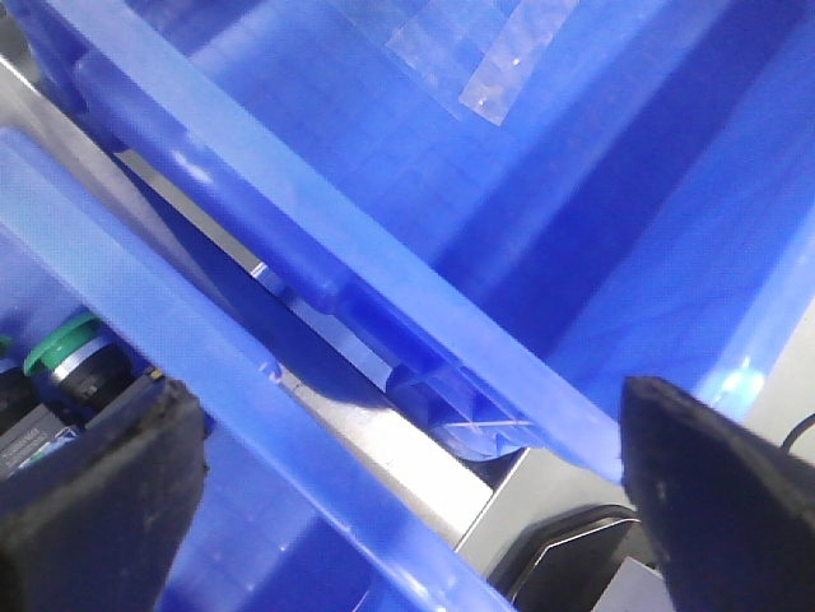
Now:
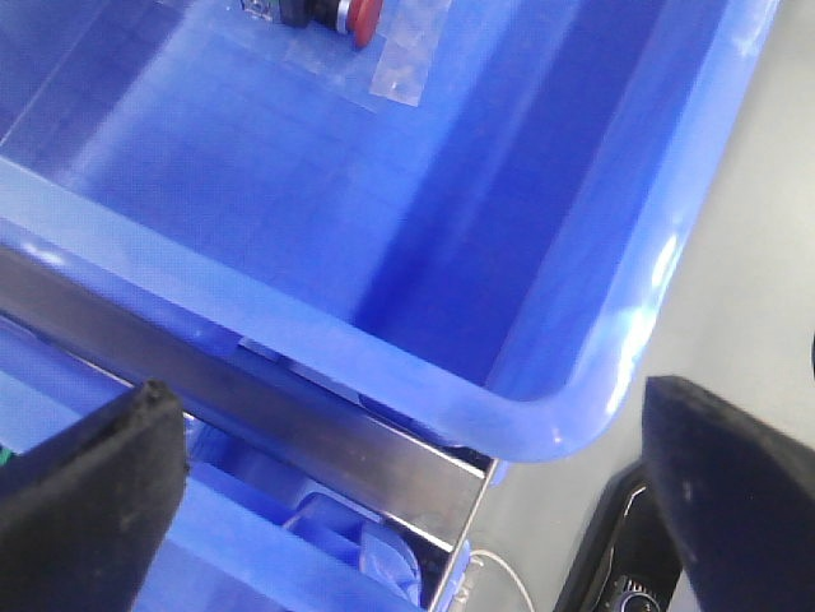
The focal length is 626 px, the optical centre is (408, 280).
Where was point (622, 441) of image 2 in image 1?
[548, 492]
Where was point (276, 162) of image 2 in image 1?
[356, 140]
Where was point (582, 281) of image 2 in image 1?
[668, 332]
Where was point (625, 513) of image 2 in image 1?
[535, 563]
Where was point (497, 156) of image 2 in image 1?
[562, 194]
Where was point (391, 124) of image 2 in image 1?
[471, 136]
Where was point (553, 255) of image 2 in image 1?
[598, 301]
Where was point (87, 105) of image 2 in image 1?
[184, 31]
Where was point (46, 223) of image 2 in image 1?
[223, 140]
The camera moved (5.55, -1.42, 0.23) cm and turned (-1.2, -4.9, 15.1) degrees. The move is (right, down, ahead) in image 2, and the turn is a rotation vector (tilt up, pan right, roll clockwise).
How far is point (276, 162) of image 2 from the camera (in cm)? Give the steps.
Same point in image 1: (356, 140)
Lens distortion: small
With the camera's turn undone = (356, 140) rotated by (1.2, 4.9, -15.1) degrees = (373, 139)
Shift in x = 373 − 276 = 97 px
Pixels from centre = 373 − 408 = -35 px
Depth = (focal length × move right − pixels from centre × move ahead) ÷ shift = (626 × 5.55 − (-35) × 0.23) ÷ 97 = (3474.3 − (-8.05)) ÷ 97 = 3482.35 ÷ 97 = 35.9 cm
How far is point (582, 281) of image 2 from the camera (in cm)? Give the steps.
Same point in image 1: (668, 332)
Lens distortion: small
With the camera's turn undone = (668, 332) rotated by (1.2, 4.9, -15.1) degrees = (736, 241)
Shift in x = 736 − 582 = 154 px
Pixels from centre = 736 − 408 = 328 px
Depth = (focal length × move right − pixels from centre × move ahead) ÷ shift = (626 × 5.55 − 328 × 0.23) ÷ 154 = (3474.3 − 75.44) ÷ 154 = 3398.86 ÷ 154 = 22.1 cm
